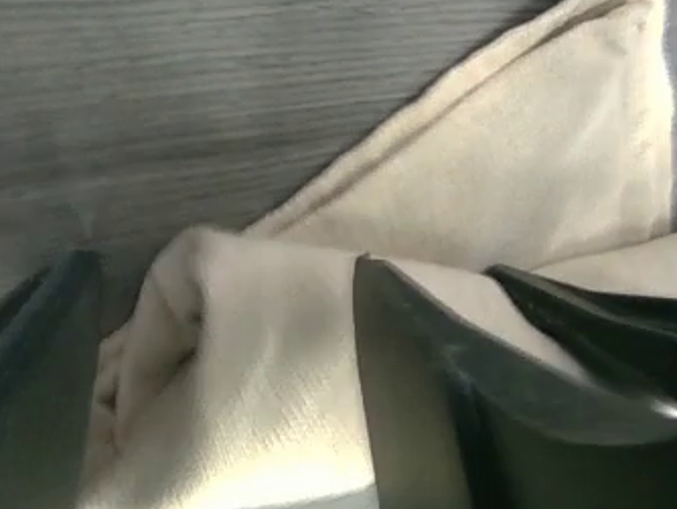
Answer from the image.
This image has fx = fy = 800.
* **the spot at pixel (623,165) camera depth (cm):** 25.4
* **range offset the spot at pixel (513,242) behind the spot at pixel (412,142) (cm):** 4.4
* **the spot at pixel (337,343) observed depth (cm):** 16.5
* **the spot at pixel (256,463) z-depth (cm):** 15.2
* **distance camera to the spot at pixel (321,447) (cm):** 16.2
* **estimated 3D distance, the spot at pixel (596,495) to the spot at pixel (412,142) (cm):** 14.4
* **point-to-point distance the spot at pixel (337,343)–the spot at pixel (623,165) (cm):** 13.3
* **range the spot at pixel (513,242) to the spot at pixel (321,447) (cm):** 10.0
